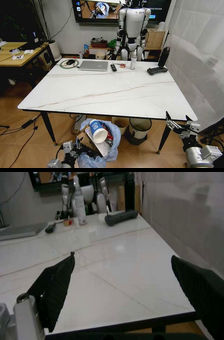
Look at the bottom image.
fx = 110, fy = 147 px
Distance of the spot at pixel [75, 227] from the lens?
Approx. 71.1 centimeters

i need the depth for the spot at pixel [182, 253]
Approx. 116.6 centimeters

Can you tell how much farther the camera is from the spot at pixel [140, 296] than from the spot at pixel [198, 308]?
Approx. 19.0 centimeters

what's the real distance the spot at pixel [140, 296] to the spot at pixel [112, 262]
Approx. 14.6 centimeters

Tell me the distance from the viewpoint to the spot at pixel [112, 262].
Approx. 39.4 centimeters

How far from the spot at pixel [198, 308] is the tabletop at [115, 273]?
Approx. 26.6 centimeters

Please determine whether the spot at pixel [35, 210] is closer to the camera than the spot at pixel [89, 265]. (Y/N)
N

